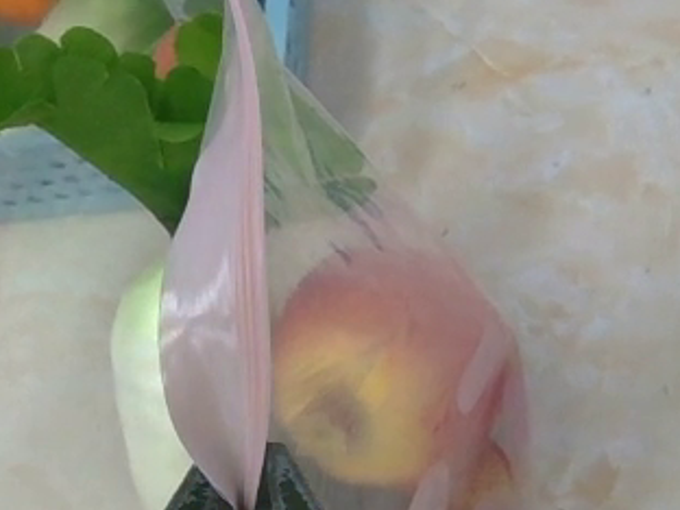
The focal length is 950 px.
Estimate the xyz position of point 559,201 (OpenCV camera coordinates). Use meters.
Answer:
(0.098, -0.023, 0.440)

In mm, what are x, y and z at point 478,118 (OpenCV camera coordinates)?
(66, -65, 468)

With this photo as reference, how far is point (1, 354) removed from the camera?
0.471 meters

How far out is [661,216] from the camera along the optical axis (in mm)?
426

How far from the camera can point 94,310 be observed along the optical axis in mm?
470

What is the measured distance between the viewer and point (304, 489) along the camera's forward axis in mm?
118

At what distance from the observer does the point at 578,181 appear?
442 millimetres

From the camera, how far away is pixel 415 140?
471 millimetres

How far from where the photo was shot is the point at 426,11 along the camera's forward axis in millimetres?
502

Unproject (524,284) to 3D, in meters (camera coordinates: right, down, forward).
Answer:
(0.081, 0.014, 0.426)

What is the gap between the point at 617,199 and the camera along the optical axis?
1.424ft

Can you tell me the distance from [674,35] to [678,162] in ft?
0.224

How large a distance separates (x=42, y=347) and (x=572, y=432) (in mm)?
259

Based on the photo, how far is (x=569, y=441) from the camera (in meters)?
0.391
